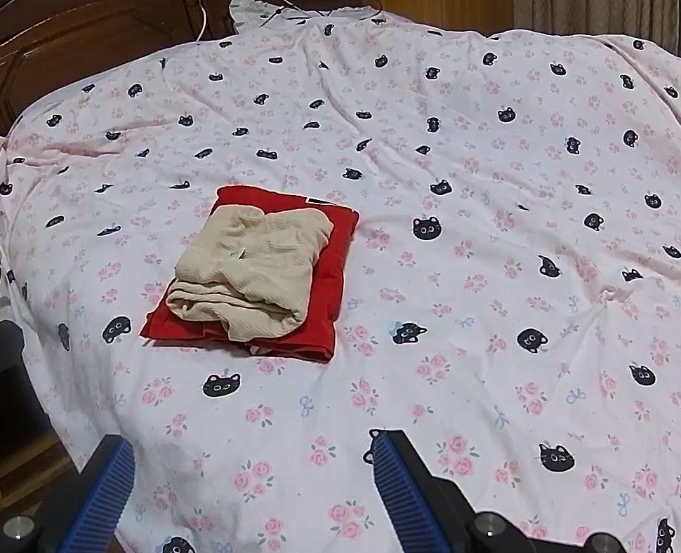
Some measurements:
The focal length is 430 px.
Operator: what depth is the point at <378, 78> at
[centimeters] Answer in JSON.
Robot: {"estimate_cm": 84.3}
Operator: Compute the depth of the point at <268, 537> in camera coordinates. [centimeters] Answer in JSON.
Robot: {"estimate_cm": 24.5}
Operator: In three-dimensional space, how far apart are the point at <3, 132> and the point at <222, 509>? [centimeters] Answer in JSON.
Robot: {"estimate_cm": 112.9}
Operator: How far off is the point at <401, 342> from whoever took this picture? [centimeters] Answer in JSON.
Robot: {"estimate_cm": 36.8}
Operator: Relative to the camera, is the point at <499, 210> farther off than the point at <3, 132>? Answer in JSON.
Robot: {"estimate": false}
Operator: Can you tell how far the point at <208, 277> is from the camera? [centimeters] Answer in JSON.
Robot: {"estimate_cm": 35.8}
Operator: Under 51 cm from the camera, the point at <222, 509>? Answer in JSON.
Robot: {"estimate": true}
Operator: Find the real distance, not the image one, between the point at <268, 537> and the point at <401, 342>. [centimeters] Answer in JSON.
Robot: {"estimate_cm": 19.4}
